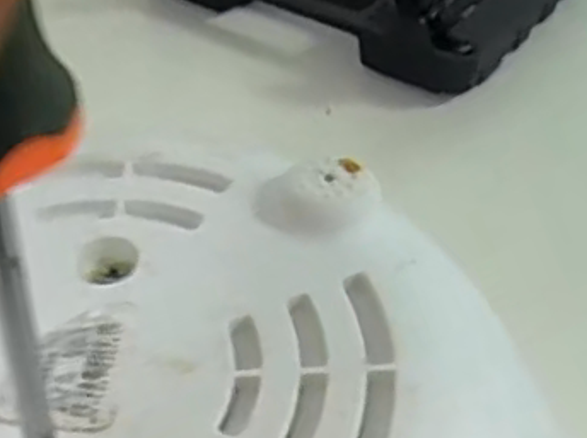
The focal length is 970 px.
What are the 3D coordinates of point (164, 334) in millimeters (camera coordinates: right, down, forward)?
(-28, 25, 213)

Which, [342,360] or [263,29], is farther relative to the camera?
[263,29]

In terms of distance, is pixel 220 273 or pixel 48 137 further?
pixel 220 273

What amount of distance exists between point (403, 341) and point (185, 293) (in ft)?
0.17

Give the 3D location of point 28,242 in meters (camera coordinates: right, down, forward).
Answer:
(-0.064, 0.006, 0.234)

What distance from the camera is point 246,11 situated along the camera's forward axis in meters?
0.54

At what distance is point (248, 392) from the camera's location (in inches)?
7.95

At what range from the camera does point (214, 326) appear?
21.4cm

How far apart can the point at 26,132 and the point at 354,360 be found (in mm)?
112

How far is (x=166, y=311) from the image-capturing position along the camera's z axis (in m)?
0.22

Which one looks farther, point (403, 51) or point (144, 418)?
point (403, 51)

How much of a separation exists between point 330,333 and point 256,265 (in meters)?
0.03

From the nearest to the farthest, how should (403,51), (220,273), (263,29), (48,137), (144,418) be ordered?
(48,137)
(144,418)
(220,273)
(403,51)
(263,29)

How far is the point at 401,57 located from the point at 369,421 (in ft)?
0.98

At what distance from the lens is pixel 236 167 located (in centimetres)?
24.9

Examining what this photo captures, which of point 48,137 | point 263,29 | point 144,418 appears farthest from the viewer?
point 263,29

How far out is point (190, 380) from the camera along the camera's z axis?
20.5 centimetres

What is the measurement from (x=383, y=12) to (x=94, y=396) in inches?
12.86

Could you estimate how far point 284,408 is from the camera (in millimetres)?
198

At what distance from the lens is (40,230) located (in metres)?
0.24

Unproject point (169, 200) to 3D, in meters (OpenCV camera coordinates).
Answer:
(-0.031, -0.005, 0.244)

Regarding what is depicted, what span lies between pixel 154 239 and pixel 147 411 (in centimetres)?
4.8

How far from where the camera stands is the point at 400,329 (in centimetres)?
20.9
